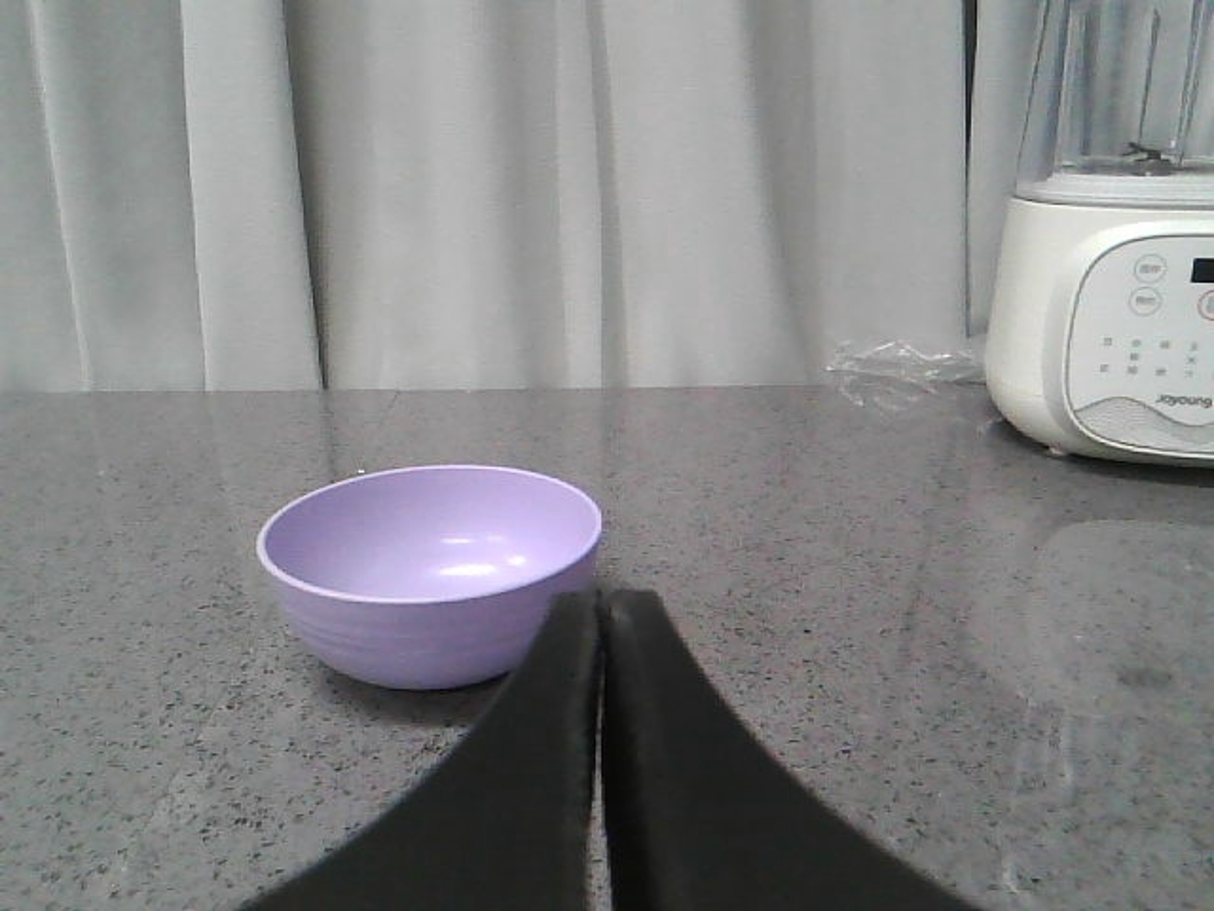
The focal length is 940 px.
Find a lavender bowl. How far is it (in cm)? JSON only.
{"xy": [420, 577], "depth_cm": 41.7}
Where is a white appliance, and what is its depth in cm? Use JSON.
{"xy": [1103, 312], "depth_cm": 56.4}
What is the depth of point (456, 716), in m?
0.349
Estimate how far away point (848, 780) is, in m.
0.318
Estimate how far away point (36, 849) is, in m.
0.286
